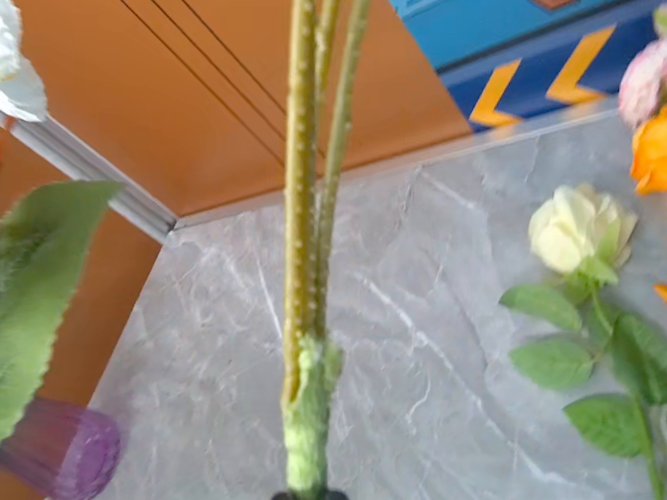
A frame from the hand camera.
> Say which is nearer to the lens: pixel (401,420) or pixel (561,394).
pixel (561,394)
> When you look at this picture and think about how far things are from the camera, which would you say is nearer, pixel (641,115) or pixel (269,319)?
pixel (641,115)
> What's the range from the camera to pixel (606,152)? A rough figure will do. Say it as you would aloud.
forty-seven centimetres
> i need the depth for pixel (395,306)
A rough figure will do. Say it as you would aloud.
fifty-three centimetres
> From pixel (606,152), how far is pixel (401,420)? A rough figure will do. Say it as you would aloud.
twenty-eight centimetres
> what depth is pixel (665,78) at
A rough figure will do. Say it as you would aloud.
forty centimetres
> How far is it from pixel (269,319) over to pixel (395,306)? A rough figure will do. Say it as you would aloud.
eighteen centimetres
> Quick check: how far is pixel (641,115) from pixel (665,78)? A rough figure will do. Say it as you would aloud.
three centimetres
